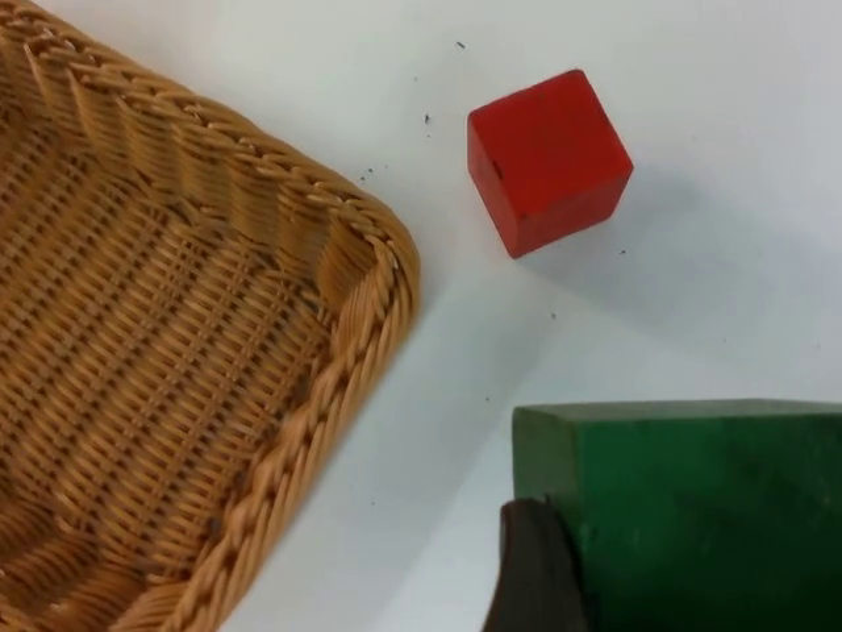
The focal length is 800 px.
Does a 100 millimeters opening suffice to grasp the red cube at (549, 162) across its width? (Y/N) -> Y
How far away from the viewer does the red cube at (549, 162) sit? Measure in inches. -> 12.1 inches
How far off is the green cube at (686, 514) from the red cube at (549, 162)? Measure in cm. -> 22.6 centimeters
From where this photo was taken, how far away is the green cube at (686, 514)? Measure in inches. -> 4.0 inches
